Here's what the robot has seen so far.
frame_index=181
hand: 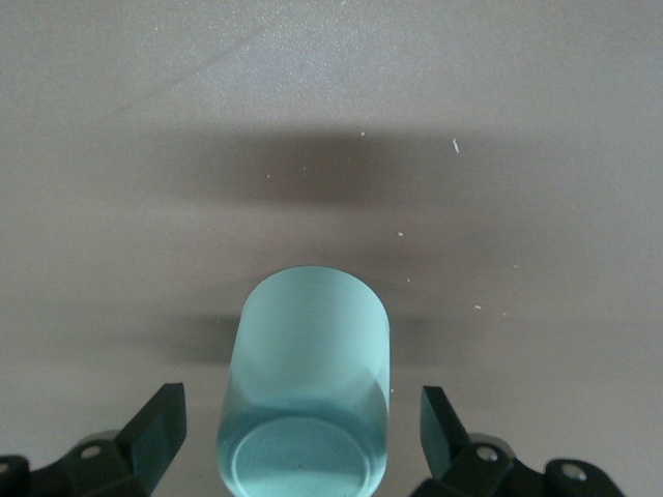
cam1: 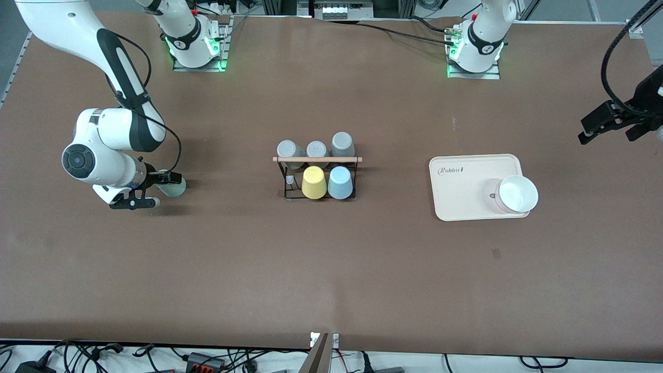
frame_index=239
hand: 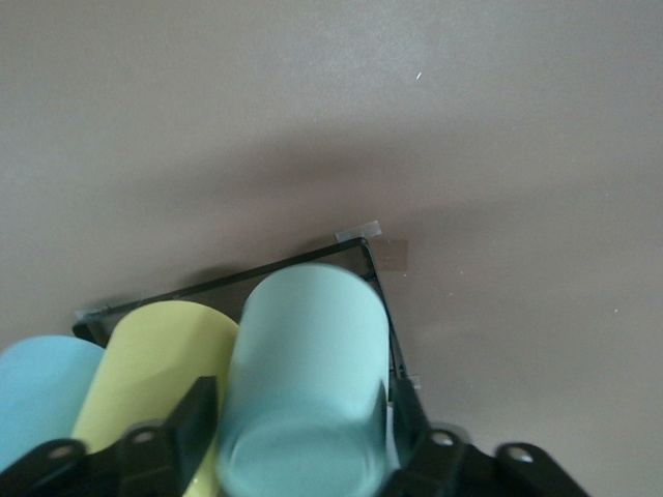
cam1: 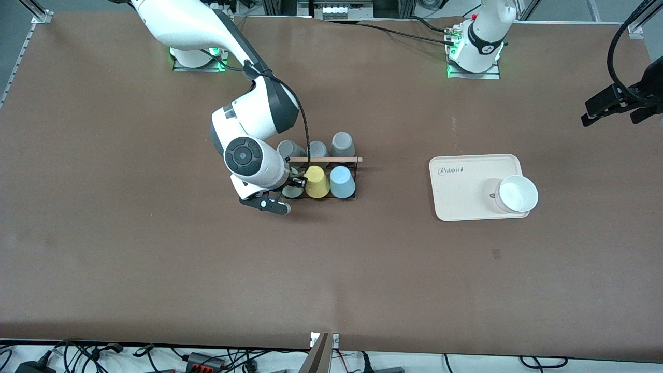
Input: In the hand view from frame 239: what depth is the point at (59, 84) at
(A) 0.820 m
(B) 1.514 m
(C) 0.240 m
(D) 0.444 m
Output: (C) 0.240 m
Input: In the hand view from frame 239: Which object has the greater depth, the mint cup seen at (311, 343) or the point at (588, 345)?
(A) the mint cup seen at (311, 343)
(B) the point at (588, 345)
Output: (B) the point at (588, 345)
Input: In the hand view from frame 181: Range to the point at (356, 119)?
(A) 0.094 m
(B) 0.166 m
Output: (B) 0.166 m
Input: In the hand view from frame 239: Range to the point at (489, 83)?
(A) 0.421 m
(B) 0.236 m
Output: (B) 0.236 m
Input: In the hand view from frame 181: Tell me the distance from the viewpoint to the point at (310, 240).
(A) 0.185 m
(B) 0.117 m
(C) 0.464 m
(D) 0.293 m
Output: (A) 0.185 m
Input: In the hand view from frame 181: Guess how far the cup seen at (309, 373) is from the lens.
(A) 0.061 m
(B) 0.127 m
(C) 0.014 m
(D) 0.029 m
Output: (B) 0.127 m
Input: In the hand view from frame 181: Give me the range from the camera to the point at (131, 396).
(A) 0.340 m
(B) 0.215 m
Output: (B) 0.215 m
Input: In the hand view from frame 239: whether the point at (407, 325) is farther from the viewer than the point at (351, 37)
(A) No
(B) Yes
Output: (B) Yes
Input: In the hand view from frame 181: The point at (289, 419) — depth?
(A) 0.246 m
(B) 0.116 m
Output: (B) 0.116 m
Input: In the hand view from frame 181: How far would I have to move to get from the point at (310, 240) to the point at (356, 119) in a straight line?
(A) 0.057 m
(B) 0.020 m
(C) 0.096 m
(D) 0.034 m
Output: (A) 0.057 m
